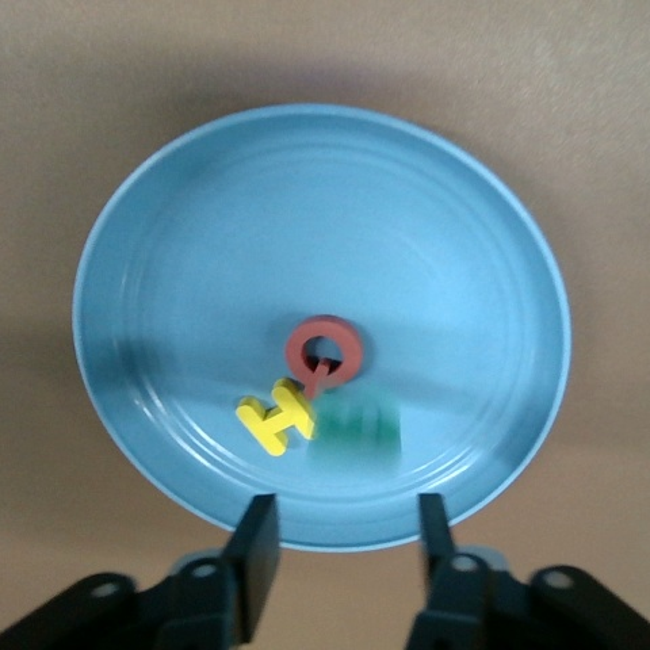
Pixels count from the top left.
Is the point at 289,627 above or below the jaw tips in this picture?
below
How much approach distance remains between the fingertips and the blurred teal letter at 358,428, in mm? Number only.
80
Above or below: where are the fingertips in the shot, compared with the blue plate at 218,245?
below
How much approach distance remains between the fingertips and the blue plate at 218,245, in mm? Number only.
56
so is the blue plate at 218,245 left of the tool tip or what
yes
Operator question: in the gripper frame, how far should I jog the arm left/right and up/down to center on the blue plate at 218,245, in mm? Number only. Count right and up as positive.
-54, 86
